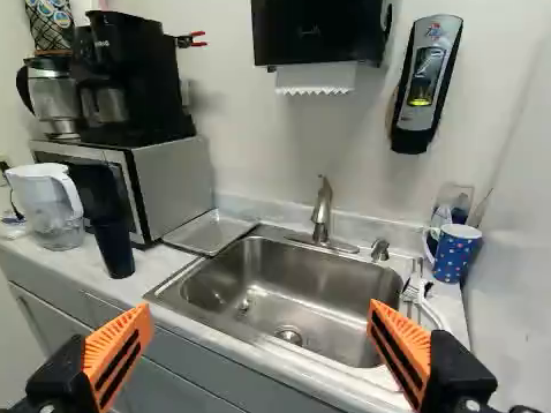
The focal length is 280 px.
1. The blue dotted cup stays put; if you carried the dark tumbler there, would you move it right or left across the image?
right
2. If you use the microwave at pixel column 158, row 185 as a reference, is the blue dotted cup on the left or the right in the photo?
right
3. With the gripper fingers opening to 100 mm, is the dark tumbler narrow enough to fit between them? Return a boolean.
true
